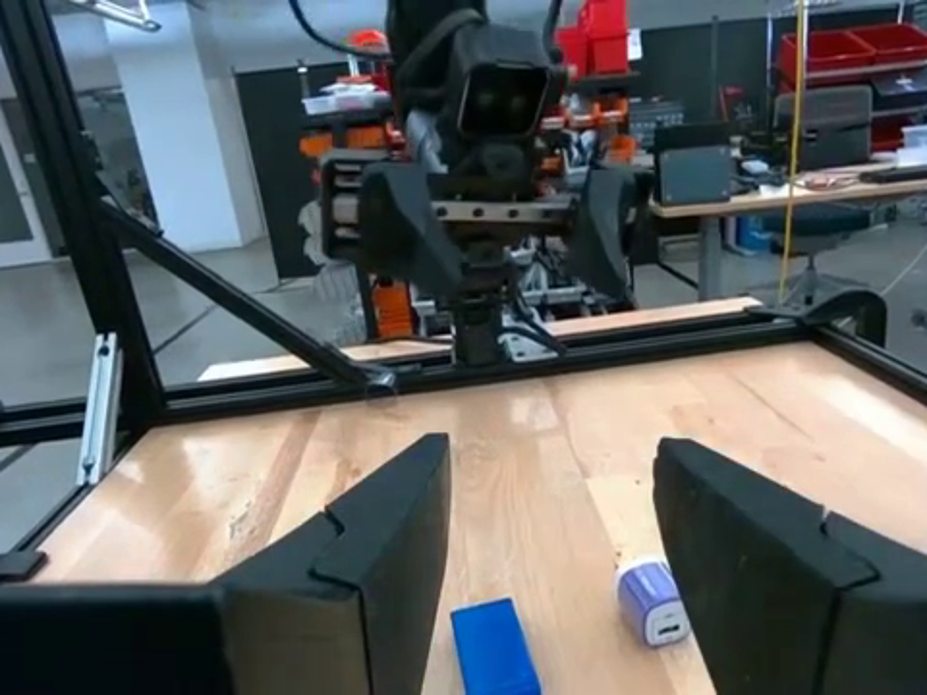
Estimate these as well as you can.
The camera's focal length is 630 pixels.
claw tip to the blue block at 491,643 distance:
24.4 centimetres
horizontal and vertical end effector correction for the cube at 649,599:
right by 7.0 centimetres, then down by 17.4 centimetres
axial distance tip to the cube at 649,599:
15.6 centimetres
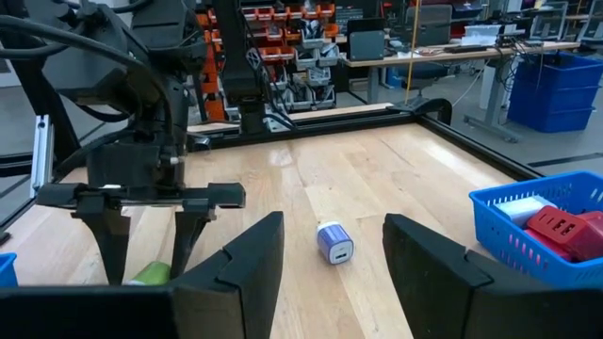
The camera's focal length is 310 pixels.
claw tip to the purple cube at 334,244 distance:
20.7 centimetres
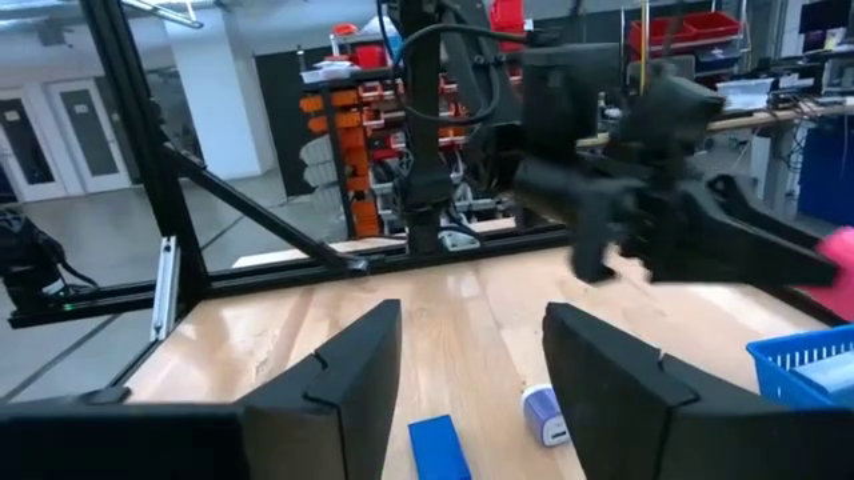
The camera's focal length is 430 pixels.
claw tip to the blue block at 434,447 distance:
24.4 centimetres
